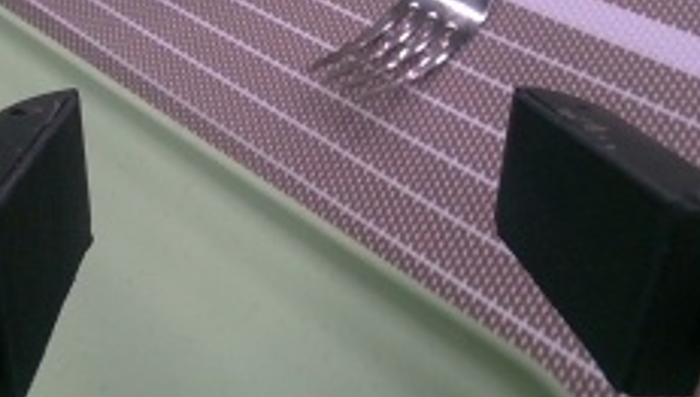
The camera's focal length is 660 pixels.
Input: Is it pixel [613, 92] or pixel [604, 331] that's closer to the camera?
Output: Pixel [604, 331]
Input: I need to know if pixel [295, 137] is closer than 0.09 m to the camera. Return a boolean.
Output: False
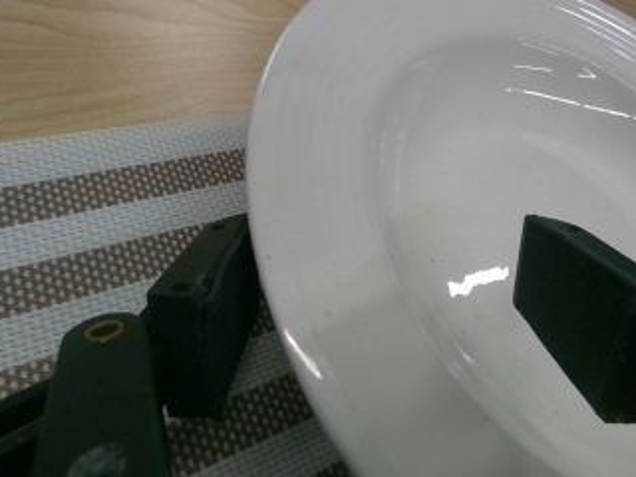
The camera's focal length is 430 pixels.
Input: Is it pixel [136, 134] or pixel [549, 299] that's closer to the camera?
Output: Pixel [549, 299]
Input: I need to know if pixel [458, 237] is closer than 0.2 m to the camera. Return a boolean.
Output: True
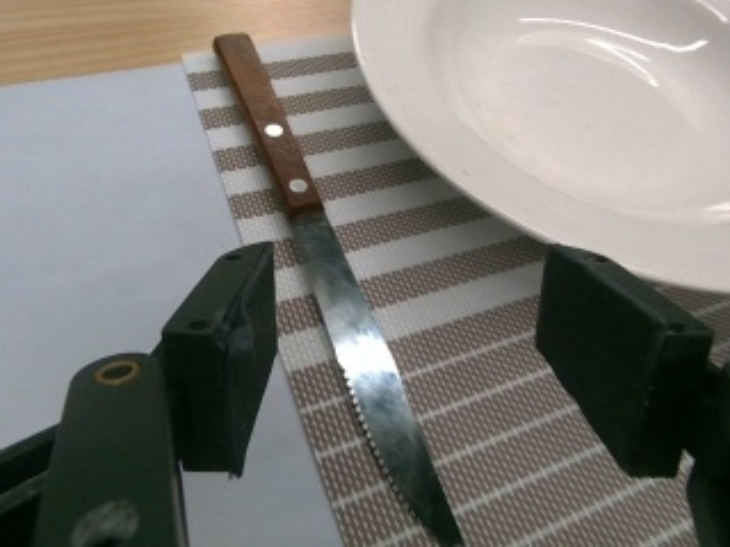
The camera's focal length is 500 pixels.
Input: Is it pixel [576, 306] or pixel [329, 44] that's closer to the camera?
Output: Pixel [576, 306]
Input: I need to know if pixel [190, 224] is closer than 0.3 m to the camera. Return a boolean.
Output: True
